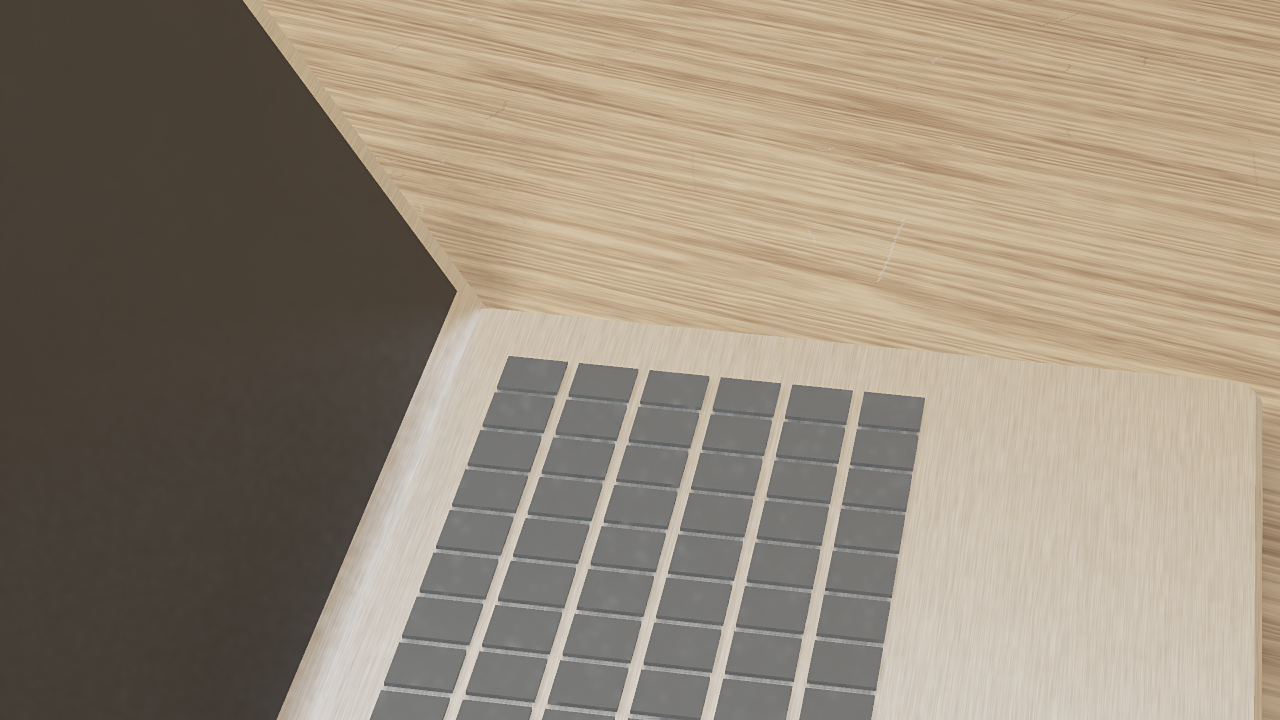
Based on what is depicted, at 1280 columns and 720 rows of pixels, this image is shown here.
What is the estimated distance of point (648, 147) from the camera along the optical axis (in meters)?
1.030

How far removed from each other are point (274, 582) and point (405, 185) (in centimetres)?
26.0

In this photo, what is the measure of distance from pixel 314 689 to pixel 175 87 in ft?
0.524

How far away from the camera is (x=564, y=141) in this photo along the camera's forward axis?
103.3cm

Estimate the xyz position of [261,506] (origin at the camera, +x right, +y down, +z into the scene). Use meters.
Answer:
(-0.087, 0.034, 0.777)

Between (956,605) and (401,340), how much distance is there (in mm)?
166

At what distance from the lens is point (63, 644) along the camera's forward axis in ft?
2.257

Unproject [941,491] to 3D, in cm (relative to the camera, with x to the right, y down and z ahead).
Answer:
(7.6, 3.3, 84.5)

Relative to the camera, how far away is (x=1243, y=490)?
2.783ft

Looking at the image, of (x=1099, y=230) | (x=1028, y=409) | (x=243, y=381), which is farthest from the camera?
(x=1099, y=230)

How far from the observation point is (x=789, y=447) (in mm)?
859

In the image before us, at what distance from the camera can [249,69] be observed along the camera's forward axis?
33.97 inches

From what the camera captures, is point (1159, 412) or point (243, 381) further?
point (1159, 412)

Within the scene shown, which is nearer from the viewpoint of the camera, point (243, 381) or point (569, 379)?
point (243, 381)

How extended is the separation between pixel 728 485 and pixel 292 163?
0.139m

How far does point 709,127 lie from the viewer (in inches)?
41.06

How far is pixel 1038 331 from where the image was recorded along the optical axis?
93.9cm

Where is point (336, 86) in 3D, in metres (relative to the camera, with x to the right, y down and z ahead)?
(-0.096, -0.086, 1.062)

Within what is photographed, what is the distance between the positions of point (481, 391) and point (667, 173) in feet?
0.515

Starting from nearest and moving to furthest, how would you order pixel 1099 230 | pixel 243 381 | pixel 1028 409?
pixel 243 381 < pixel 1028 409 < pixel 1099 230

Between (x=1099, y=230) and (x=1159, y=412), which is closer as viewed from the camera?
(x=1159, y=412)

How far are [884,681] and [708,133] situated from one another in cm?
30.3

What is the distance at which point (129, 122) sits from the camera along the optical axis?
0.800 meters
